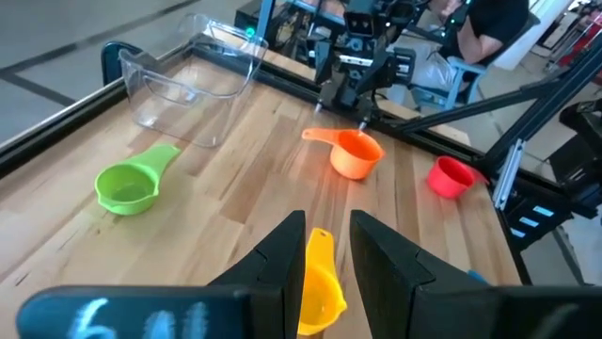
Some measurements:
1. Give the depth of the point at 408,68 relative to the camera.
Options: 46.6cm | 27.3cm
46.6cm
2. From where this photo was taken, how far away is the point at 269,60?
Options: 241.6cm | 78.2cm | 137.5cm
78.2cm
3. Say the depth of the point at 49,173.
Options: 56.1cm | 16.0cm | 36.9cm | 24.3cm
36.9cm
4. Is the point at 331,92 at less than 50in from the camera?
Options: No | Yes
Yes
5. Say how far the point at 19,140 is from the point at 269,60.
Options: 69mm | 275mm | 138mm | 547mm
547mm
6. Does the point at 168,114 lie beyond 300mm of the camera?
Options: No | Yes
Yes
